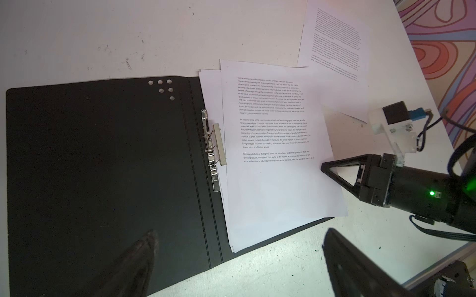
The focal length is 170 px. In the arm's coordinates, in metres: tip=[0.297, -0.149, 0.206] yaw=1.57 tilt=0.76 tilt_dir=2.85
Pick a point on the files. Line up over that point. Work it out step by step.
Files: pixel (278, 185)
Spot straight below the gripper: (207, 210)
Gap right in the picture ≈ 0.133 m
Gap up in the picture ≈ 0.038 m
Picture right, in the arm's axes = (cos(yaw), sin(yaw)) = (cos(1.57), sin(1.57)) = (0.001, 1.000)
Picture up, in the arm's axes = (-sin(yaw), cos(yaw)) = (-1.000, 0.001)
Move = gap right × picture right + gap up × picture up = 0.133 × (0.001, 1.000) + 0.038 × (-1.000, 0.001) = (-0.038, 0.133) m
Target = tip + move = (0.297, -0.149) + (-0.038, 0.133) = (0.259, -0.016) m
Distance to move = √((-0.038)² + 0.133²) = 0.138 m
Lined up already (within 0.02 m)? 0.138 ≥ 0.02, so no
